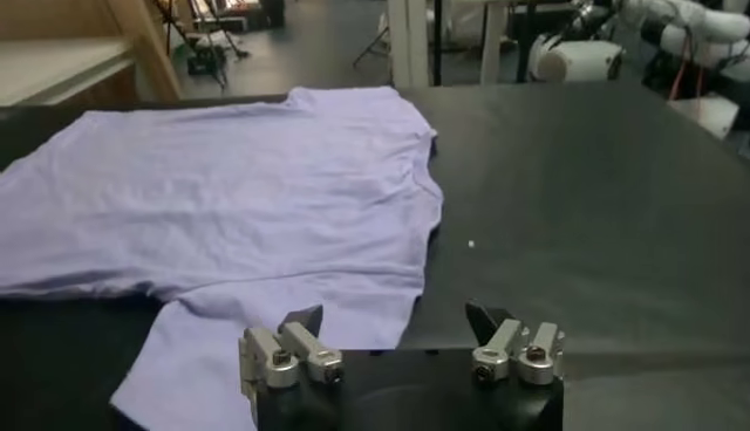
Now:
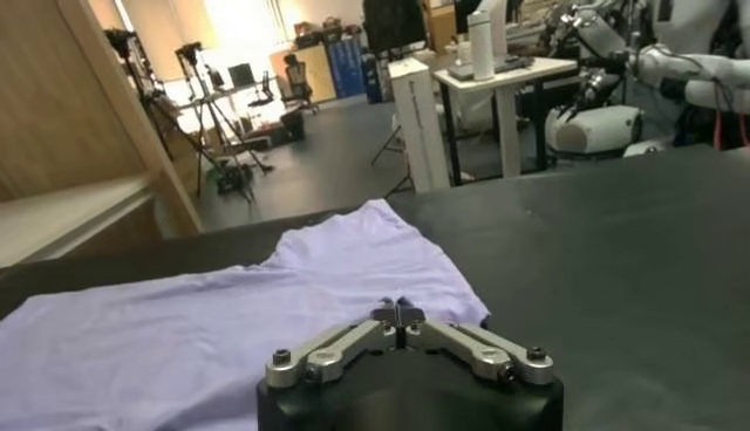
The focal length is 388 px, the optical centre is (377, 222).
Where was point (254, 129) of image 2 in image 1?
[229, 7]
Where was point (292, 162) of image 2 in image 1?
[269, 51]
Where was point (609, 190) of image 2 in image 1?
[552, 104]
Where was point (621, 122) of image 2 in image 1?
[602, 58]
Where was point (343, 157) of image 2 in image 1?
[324, 54]
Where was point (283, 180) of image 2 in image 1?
[258, 70]
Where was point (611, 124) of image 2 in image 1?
[591, 59]
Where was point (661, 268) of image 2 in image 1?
[565, 159]
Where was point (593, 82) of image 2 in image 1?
[583, 12]
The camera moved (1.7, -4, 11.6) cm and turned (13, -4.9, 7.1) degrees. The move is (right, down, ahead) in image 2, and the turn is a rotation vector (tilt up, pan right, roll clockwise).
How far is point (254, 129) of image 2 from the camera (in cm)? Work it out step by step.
In image 1: (229, 7)
Lens distortion: small
With the camera's turn undone = (229, 7) rotated by (-13, 4.9, -7.1) degrees = (259, 130)
Shift in x = 259 - 254 = 5 px, too small to triangulate
Estimated depth: about 489.1 cm
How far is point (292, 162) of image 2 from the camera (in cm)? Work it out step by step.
In image 1: (269, 51)
Lens distortion: small
With the camera's turn undone = (269, 51) rotated by (-13, 4.9, -7.1) degrees = (296, 161)
Shift in x = 296 - 292 = 4 px, too small to triangulate
Estimated depth: about 403.0 cm
